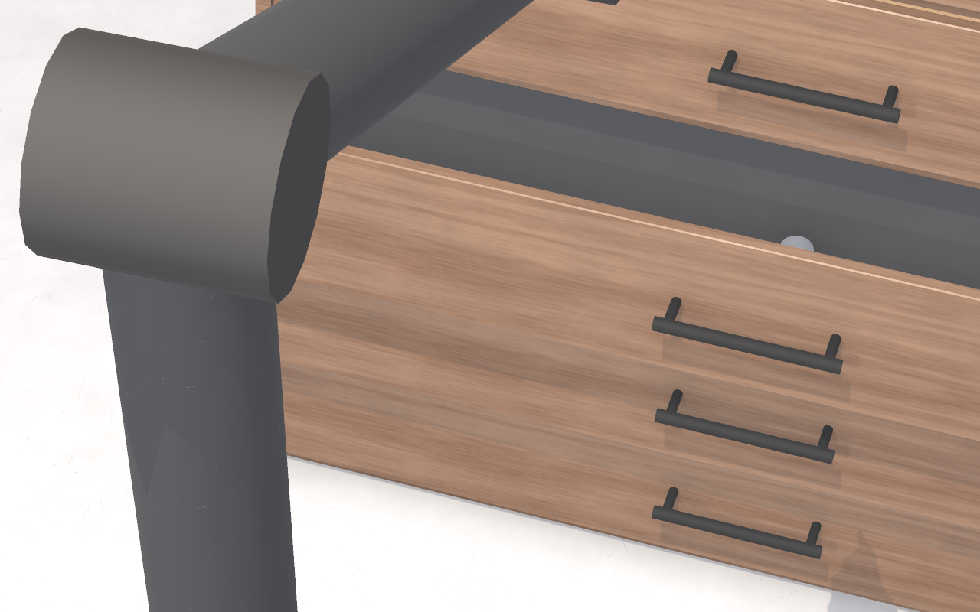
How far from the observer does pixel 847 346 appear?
2315 millimetres

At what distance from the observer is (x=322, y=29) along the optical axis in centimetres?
86.9

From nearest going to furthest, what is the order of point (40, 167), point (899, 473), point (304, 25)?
point (40, 167)
point (304, 25)
point (899, 473)

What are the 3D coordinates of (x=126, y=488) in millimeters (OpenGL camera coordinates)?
(-306, -154, -2685)

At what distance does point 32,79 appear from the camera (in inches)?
122.45

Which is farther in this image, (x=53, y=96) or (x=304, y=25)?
(x=304, y=25)

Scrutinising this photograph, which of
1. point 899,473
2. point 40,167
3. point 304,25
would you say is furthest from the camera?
point 899,473

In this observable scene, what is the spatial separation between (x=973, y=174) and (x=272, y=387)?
1535 mm

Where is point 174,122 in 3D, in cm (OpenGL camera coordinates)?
(-7.6, 4.4, -76.5)

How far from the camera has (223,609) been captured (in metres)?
0.914

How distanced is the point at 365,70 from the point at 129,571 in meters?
1.776

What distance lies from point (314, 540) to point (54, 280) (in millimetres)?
404

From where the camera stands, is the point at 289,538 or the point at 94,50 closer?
the point at 94,50

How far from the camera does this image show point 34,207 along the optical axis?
0.774 meters

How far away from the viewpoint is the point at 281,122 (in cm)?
76.4

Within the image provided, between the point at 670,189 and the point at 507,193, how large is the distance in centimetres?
20.4

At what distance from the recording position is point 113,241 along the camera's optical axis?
2.544 feet

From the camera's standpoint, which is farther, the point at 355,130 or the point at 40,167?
the point at 355,130

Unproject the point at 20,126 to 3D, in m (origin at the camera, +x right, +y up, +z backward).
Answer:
(-0.450, 0.172, -3.052)

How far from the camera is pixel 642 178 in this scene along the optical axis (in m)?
2.476

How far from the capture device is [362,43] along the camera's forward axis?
34.82 inches

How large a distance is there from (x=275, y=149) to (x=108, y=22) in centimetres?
246.2

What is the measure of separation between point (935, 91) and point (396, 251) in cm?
41.7
